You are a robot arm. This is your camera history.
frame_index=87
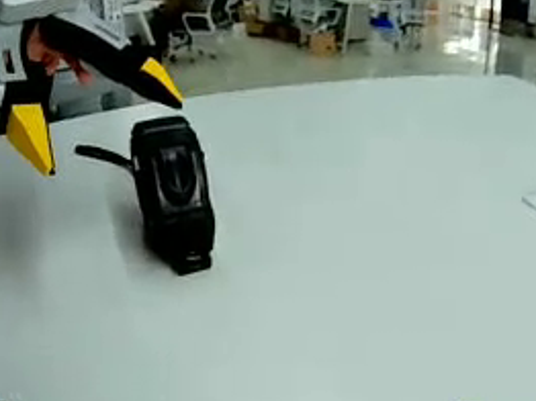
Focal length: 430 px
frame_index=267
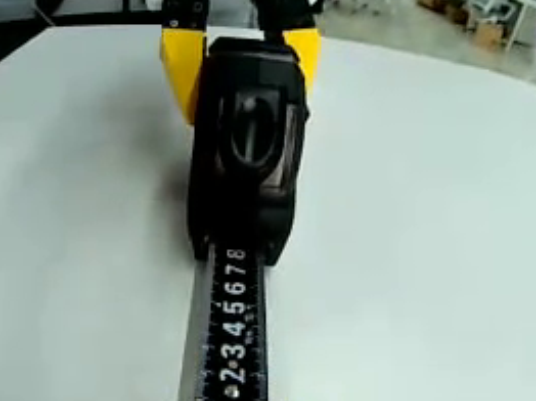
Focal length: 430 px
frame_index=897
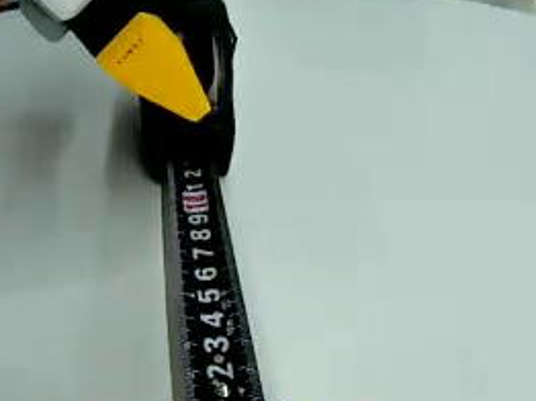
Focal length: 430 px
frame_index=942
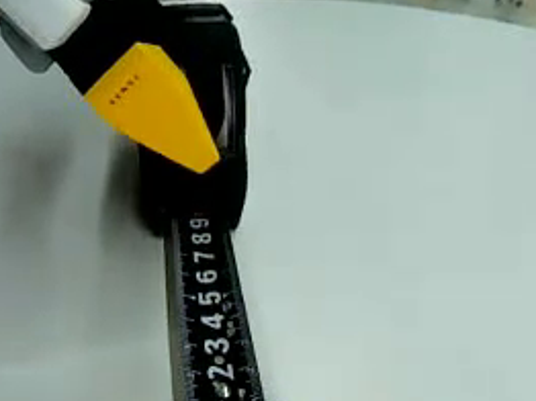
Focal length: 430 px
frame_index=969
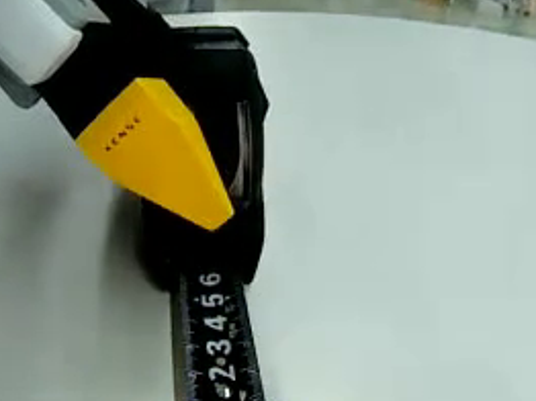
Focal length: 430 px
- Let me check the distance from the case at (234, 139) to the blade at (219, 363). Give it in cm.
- 7.3 cm
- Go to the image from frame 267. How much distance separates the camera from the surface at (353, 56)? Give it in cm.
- 46.6 cm
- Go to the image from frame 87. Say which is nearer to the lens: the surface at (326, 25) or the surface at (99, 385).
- The surface at (99, 385)
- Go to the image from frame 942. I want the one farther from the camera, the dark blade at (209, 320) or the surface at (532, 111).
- The surface at (532, 111)
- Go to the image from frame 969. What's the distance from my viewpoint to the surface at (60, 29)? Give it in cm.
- 10.1 cm
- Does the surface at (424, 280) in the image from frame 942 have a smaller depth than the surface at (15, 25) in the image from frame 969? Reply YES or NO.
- NO
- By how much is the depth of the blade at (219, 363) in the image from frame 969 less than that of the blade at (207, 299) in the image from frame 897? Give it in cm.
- 2.1 cm
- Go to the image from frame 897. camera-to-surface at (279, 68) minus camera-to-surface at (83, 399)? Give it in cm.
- 18.5 cm
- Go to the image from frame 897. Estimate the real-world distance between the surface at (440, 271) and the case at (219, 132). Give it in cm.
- 11.7 cm
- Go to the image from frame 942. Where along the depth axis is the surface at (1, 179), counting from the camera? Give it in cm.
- 20.8 cm
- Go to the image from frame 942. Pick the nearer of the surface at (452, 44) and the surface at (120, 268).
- The surface at (120, 268)
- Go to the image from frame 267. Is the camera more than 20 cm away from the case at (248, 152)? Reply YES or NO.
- NO
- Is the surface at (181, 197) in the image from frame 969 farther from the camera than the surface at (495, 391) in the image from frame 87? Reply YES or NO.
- NO
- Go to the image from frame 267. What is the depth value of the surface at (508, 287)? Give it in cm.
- 20.3 cm
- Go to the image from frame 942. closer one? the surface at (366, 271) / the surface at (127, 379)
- The surface at (127, 379)
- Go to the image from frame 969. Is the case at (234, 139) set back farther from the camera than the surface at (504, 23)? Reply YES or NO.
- NO
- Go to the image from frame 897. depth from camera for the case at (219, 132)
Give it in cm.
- 19.4 cm
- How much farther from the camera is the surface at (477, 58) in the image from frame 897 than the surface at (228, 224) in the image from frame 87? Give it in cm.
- 5.2 cm
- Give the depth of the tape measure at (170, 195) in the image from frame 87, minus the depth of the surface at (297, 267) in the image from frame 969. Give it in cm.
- 9.0 cm
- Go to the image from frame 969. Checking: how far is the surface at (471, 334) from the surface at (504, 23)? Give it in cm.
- 436.7 cm
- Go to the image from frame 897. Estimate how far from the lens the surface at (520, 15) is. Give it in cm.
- 59.2 cm
